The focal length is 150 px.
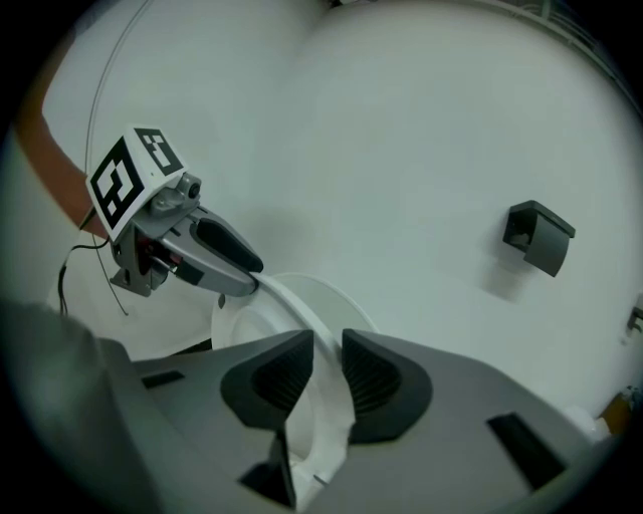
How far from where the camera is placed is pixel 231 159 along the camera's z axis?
1.781 feet

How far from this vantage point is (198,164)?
437mm

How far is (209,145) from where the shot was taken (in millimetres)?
436

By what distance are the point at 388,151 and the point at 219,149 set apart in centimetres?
65.3

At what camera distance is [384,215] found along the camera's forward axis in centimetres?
41.2

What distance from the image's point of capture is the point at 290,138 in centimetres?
53.6

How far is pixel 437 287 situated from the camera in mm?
361

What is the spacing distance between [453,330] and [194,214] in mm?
629

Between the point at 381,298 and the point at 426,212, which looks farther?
the point at 381,298

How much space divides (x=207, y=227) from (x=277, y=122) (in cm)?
72.5

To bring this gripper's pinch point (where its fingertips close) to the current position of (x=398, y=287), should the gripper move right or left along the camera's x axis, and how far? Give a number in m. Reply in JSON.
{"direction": "right", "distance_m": 0.221}

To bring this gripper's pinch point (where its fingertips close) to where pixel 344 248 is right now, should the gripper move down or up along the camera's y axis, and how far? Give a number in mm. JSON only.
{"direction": "up", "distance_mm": 79}

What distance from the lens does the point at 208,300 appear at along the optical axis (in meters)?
0.710

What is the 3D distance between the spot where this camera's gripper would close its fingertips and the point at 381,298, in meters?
0.389

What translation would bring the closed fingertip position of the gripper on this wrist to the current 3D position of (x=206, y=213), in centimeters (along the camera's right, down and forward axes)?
(-14.5, -10.8, 5.4)

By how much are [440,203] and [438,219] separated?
4.4 cm

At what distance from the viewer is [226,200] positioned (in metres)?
0.608

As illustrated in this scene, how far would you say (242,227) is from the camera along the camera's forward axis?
748mm

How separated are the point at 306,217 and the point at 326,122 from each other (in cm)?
37.0

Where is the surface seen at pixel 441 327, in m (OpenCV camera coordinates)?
(0.343, 0.211, 0.359)

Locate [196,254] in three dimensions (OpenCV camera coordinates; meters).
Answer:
(-0.113, -0.002, 0.109)

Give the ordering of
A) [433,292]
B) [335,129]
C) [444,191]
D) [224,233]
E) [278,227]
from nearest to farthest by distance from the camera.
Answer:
[224,233] < [444,191] < [433,292] < [335,129] < [278,227]

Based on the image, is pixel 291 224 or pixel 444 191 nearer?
pixel 444 191

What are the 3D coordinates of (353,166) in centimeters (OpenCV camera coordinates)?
(8.8, -28.7, 43.5)

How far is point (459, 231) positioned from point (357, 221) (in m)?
0.291

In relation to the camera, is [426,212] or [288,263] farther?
[288,263]

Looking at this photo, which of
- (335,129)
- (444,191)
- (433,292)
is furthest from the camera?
(335,129)
